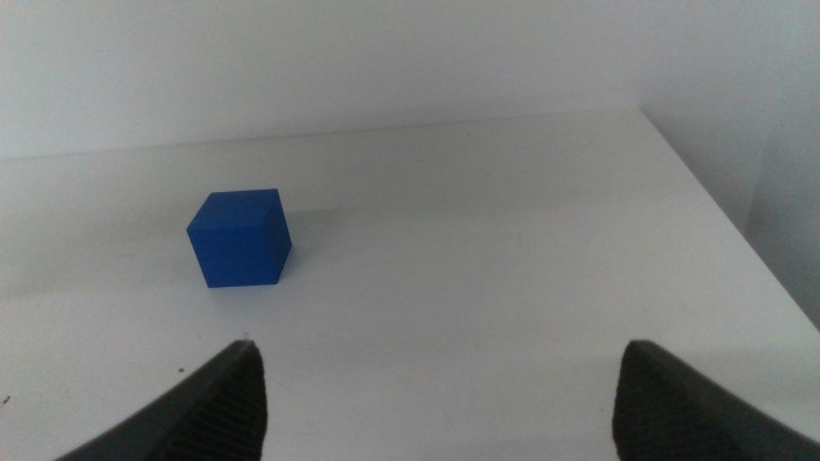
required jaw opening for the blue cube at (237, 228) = 2.8 inches.
